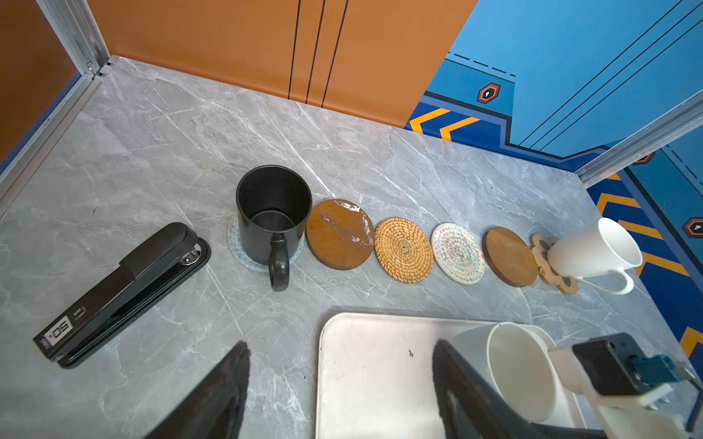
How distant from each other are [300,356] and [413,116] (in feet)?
1.681

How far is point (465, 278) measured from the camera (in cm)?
40.7

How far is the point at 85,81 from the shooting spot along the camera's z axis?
16.93 inches

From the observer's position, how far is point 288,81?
499 millimetres

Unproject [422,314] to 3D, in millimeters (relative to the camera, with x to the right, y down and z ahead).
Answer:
(117, 138, 364)

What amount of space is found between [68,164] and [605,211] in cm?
115.2

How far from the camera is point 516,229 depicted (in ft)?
1.687

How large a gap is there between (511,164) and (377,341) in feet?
1.854

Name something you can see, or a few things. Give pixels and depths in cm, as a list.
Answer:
- bare coaster [458,252]: 43.1 cm

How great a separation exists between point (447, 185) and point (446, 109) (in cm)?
17.4

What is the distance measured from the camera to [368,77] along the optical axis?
0.496 meters

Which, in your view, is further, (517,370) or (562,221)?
(562,221)

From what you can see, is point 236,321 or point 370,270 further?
point 370,270

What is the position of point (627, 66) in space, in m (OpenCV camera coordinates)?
(0.566, -0.276, 0.489)

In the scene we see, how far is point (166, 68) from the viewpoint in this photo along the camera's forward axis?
471mm

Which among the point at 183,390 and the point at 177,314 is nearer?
the point at 183,390

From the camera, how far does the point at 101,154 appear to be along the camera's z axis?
1.111 ft

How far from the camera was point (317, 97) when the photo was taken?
0.530 meters
